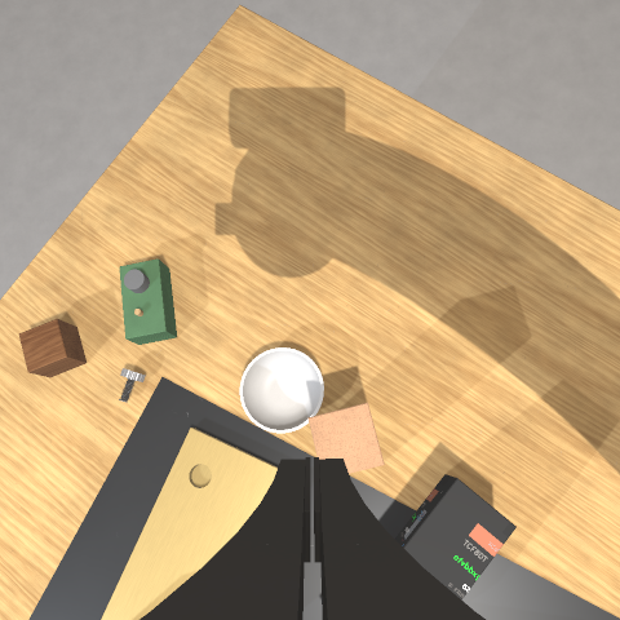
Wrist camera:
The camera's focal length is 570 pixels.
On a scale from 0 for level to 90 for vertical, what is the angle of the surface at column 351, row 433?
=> Around 0 degrees
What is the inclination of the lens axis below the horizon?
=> Around 75 degrees
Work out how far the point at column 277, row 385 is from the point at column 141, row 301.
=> Around 6 inches
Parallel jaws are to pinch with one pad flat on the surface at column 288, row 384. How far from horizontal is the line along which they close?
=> Around 90 degrees
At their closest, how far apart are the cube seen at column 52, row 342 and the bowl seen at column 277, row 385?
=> Around 7 inches
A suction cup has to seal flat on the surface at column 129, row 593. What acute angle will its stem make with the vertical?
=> Around 0 degrees
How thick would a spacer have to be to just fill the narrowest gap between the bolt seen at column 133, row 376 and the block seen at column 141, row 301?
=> Around 1 inch
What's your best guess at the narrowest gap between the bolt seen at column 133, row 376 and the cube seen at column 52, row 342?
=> Around 2 inches
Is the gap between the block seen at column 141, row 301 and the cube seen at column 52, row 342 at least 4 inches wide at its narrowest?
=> No
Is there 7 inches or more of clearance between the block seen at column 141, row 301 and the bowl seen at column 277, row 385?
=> No
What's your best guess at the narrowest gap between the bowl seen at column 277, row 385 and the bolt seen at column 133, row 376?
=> Around 4 inches
